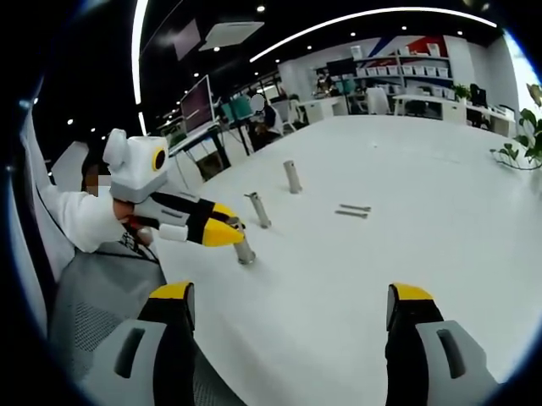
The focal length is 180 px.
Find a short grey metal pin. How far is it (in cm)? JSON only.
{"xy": [296, 188], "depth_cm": 35.7}
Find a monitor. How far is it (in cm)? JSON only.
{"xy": [196, 103], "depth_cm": 69.6}
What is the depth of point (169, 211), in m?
0.168
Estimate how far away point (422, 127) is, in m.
0.532
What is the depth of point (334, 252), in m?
0.216
